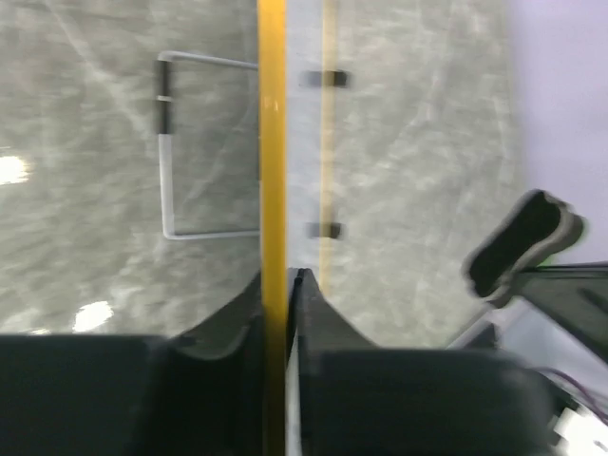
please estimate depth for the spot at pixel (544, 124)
Depth: 57.1 cm.
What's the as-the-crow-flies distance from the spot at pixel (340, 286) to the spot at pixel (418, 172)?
I get 17.4 cm.
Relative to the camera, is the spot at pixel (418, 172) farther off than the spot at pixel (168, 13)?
yes
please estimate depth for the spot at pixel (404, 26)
41.7 cm, roughly.
